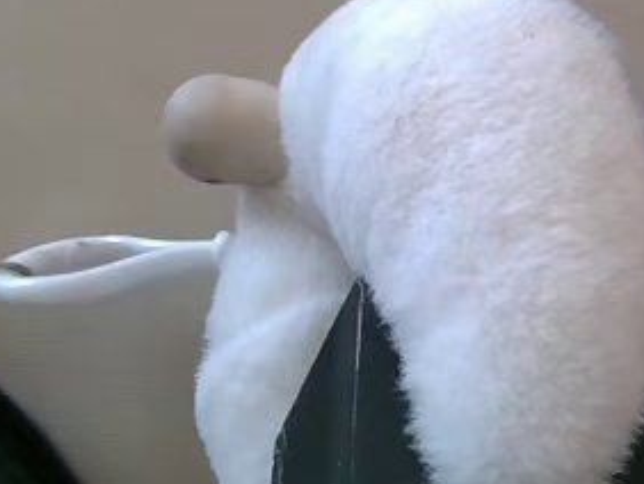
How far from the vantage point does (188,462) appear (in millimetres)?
170

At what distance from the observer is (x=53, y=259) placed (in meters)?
0.174

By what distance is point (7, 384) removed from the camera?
0.569 ft

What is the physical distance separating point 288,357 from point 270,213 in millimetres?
24

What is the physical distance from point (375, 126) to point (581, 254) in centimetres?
3.1

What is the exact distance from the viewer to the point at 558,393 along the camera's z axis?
3.16 inches

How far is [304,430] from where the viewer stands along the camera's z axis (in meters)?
0.094

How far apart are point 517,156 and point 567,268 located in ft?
0.047

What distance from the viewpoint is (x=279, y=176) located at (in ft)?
0.463

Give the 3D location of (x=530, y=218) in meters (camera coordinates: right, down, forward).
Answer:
(0.021, -0.002, 0.089)

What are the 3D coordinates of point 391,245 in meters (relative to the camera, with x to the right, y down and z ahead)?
(0.008, 0.000, 0.099)

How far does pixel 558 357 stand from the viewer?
8.2 cm

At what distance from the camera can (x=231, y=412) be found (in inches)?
5.22

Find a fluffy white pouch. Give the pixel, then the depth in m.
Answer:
[457, 206], 0.093 m

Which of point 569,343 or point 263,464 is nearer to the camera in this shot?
point 569,343

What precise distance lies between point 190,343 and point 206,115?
5.4 centimetres
